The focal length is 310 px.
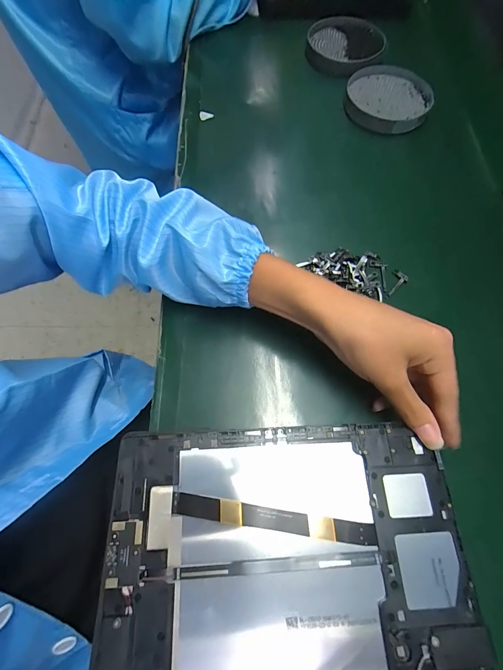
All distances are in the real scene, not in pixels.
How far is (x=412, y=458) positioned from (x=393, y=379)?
0.07 metres

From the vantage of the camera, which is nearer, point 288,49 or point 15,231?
point 15,231

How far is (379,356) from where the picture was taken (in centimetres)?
22.2

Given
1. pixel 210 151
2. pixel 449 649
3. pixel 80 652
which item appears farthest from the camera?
pixel 210 151

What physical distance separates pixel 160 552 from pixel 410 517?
174 millimetres

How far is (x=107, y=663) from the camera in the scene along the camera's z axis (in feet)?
0.60

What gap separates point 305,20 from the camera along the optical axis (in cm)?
49.9

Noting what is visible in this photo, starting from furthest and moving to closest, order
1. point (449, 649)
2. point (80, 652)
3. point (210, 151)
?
1. point (210, 151)
2. point (80, 652)
3. point (449, 649)

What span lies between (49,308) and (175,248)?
3.565ft

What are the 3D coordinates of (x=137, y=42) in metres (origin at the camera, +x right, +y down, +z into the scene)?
(-0.167, -0.430, 0.460)

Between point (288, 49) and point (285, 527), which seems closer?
point (285, 527)

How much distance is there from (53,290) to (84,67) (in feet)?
2.71

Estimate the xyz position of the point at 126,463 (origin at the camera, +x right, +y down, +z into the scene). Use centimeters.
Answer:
(-9.1, 9.3, 22.7)

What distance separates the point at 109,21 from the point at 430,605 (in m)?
0.74

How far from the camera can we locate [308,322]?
9.41 inches

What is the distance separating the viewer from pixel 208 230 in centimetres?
24.6

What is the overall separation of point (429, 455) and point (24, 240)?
0.33 m

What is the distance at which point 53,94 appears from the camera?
611 mm

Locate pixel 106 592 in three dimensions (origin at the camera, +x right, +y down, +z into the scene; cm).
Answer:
(-9.2, 16.2, 19.7)

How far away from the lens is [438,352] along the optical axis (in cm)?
21.9

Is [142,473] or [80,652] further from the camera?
[80,652]

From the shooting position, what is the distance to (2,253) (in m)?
0.21

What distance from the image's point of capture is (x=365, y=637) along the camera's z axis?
0.635ft
